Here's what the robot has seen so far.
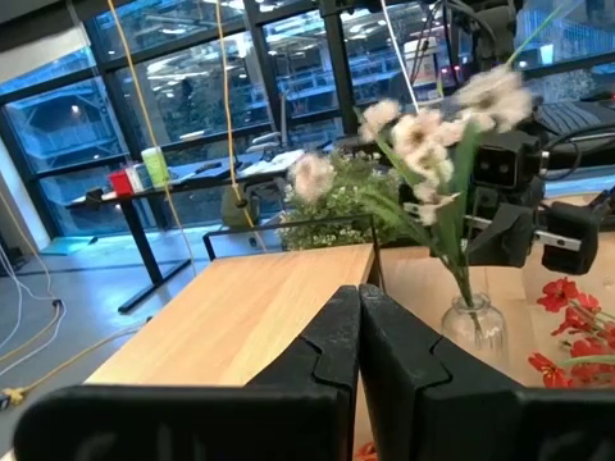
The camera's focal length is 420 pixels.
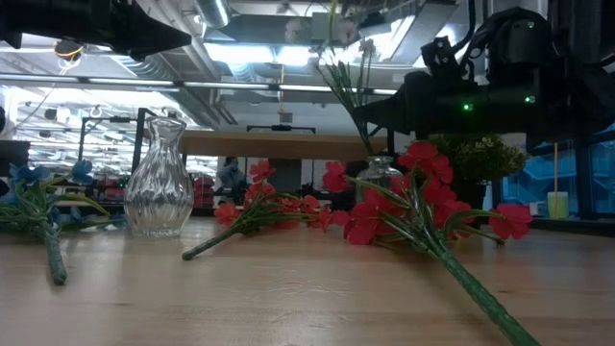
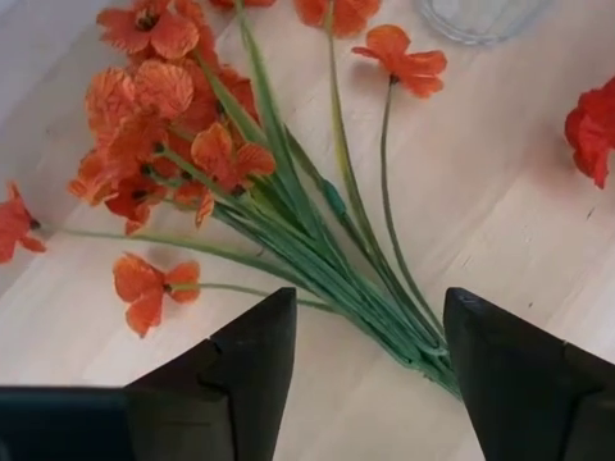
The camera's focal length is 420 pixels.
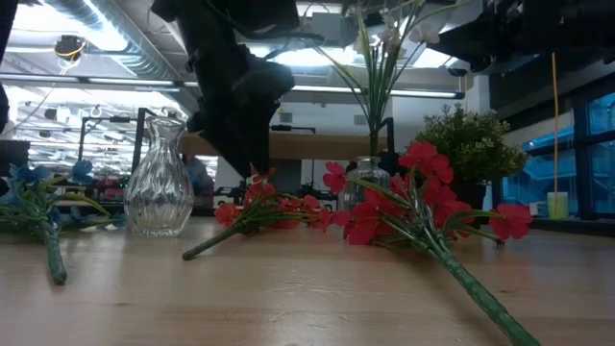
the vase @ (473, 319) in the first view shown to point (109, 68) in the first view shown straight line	4.56 m
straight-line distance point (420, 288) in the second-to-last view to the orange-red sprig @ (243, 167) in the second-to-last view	0.09 m
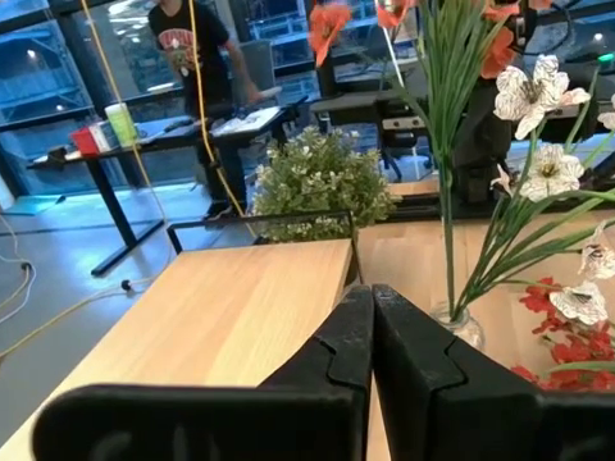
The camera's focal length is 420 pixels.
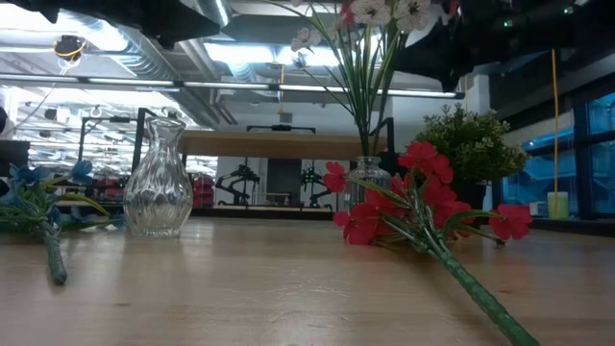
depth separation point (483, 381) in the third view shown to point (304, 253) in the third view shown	0.09 m
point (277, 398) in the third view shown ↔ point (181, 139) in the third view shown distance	0.10 m
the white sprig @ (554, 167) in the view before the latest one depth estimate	0.24 m
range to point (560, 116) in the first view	1.12 m
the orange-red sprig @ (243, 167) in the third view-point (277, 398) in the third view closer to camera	Point (277, 398) in the third view
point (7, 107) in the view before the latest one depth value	4.29 m
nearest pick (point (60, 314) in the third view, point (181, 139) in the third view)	Point (181, 139) in the third view
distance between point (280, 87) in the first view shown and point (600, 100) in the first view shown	2.79 m
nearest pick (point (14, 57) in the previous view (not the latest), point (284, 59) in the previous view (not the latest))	Point (284, 59) in the previous view (not the latest)
